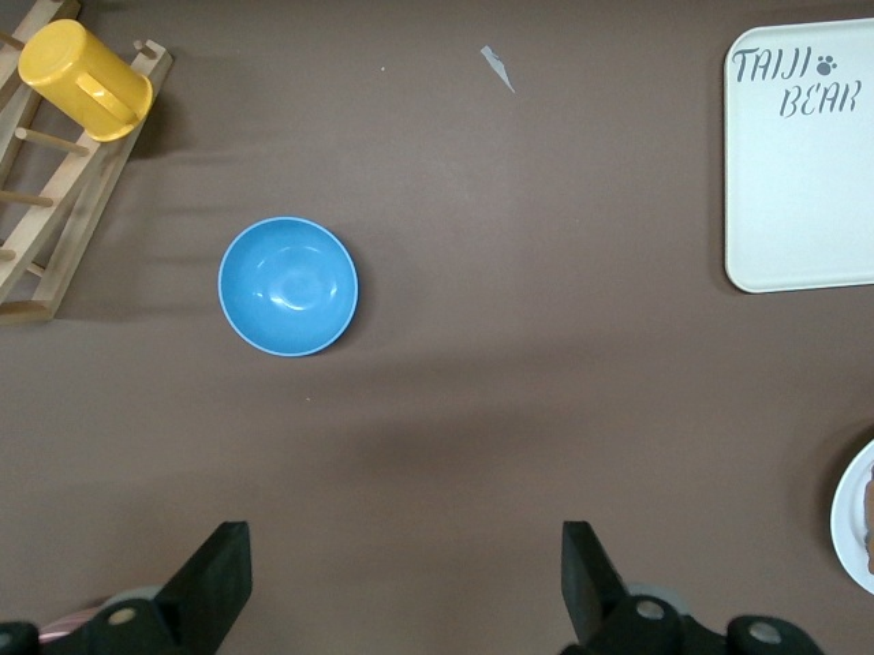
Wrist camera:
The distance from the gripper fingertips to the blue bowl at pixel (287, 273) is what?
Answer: The blue bowl at pixel (287, 273) is 42.6 cm away.
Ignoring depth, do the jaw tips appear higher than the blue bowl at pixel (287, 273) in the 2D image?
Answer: No.
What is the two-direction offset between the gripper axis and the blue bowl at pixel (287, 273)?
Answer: The sideways and vertical offset from the gripper's axis to the blue bowl at pixel (287, 273) is 14.9 cm left and 9.0 cm up.
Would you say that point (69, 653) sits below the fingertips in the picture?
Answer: Yes.
